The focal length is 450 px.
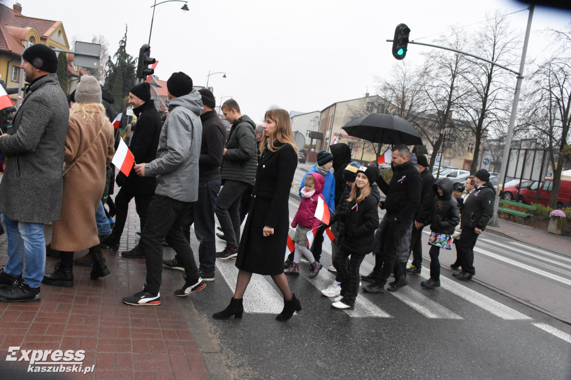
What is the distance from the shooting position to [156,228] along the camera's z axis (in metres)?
4.18

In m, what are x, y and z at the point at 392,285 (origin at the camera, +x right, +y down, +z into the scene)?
(1.47, 1.31, 6.24)

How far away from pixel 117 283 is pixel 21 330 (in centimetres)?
141

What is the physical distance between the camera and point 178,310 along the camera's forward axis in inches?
167

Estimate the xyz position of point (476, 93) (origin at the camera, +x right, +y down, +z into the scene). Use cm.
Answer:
(1231, -620, 2919)

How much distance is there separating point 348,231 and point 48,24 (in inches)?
2219

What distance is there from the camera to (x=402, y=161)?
226 inches

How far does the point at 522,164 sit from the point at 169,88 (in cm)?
2233

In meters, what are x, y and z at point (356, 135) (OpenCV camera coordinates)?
(1.24, -0.96, 7.92)

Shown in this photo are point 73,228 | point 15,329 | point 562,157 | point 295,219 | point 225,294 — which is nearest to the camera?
point 15,329

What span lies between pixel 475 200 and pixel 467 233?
0.56 metres

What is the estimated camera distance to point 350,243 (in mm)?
5023

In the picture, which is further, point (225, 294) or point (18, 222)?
point (225, 294)

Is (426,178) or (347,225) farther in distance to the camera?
(426,178)

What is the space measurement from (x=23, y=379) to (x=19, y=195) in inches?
59.4

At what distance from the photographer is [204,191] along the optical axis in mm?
5230

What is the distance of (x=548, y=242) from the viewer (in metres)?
16.0

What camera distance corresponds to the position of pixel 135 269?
5203 mm

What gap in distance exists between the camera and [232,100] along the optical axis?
19.8 feet

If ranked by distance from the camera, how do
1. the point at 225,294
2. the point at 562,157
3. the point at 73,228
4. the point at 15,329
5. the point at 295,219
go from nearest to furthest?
1. the point at 15,329
2. the point at 73,228
3. the point at 225,294
4. the point at 295,219
5. the point at 562,157

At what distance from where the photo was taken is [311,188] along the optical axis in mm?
6141

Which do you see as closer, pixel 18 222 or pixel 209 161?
pixel 18 222

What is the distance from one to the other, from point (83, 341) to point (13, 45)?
4293 cm
